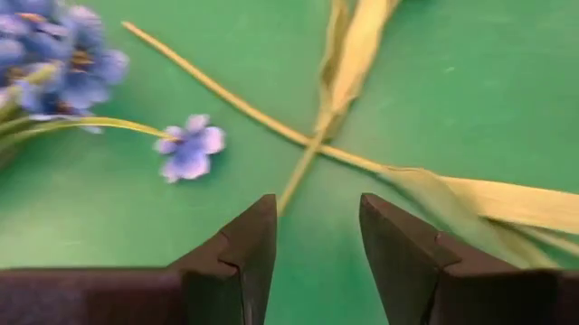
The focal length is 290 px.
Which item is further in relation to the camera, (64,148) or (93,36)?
(64,148)

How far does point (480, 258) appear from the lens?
61mm

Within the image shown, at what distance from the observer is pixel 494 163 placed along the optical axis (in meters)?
0.138

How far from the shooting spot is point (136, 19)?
0.183m

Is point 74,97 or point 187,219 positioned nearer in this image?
point 74,97

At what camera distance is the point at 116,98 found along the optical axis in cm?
16.6

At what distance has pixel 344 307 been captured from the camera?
0.125 m

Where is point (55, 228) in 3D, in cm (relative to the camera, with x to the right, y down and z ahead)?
(-11.7, 3.5, 14.6)

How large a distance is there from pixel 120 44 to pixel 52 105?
0.228ft

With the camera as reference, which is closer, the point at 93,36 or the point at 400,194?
the point at 93,36

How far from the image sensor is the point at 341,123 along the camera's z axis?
15.0 centimetres

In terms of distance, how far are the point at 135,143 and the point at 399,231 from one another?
0.458 ft

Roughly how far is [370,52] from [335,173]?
0.065 m

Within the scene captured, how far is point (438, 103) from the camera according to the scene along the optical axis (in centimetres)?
15.0

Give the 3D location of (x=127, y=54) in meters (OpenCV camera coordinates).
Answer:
(-0.097, -0.063, 0.175)

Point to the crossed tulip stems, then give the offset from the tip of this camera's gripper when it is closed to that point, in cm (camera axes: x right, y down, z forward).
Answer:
[312,149], offset (0.2, -2.4, 3.6)

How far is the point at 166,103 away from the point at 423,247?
147 mm

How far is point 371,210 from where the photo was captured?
0.095 meters
